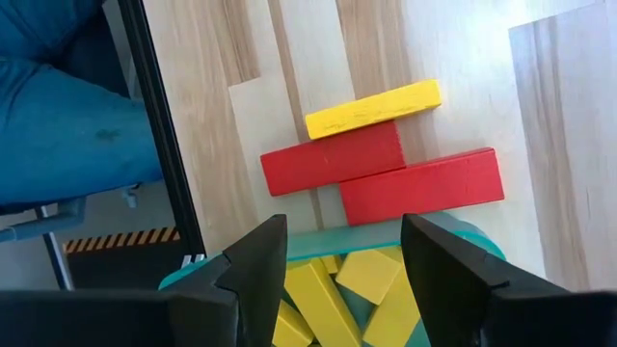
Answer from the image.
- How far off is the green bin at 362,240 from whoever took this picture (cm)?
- 15.8 cm.
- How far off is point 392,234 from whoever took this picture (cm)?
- 15.5 cm.
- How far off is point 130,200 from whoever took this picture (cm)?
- 132.1 cm.
